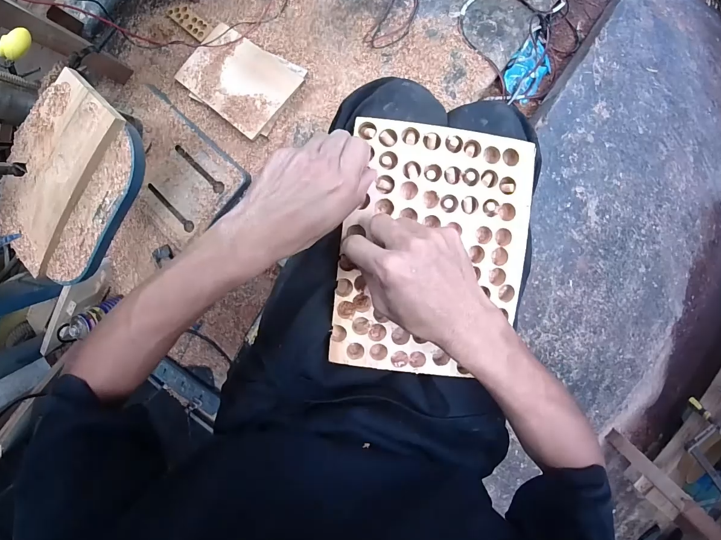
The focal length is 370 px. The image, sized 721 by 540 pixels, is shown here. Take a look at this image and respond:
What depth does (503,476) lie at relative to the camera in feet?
2.81

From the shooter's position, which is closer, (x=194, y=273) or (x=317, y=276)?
(x=194, y=273)

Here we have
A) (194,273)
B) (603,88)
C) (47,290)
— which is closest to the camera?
(194,273)

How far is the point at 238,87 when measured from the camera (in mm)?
712

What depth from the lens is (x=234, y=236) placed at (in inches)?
10.51

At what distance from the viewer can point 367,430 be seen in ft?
1.16

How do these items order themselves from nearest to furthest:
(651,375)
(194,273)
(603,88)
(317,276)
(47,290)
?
(194,273)
(317,276)
(47,290)
(603,88)
(651,375)

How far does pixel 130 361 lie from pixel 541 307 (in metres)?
0.83

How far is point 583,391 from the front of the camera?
0.84 metres

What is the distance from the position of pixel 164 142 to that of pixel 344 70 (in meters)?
0.44

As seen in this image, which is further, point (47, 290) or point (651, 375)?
point (651, 375)

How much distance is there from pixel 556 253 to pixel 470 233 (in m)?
0.59

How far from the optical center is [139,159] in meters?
0.38

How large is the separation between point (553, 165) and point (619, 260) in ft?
1.03

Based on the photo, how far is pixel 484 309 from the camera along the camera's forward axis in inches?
10.82

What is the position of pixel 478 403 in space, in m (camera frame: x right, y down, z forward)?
(0.127, 0.145, 0.368)

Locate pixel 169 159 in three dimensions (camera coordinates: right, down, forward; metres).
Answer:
(-0.430, -0.246, 0.731)

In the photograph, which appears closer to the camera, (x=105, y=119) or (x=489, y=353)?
(x=489, y=353)

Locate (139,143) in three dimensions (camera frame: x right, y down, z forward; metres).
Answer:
(-0.272, -0.153, 0.380)

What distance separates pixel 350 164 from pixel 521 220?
0.17 meters

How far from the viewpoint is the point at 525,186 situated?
0.32 m

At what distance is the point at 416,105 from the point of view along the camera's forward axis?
338 millimetres

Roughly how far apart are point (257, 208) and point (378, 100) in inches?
7.17
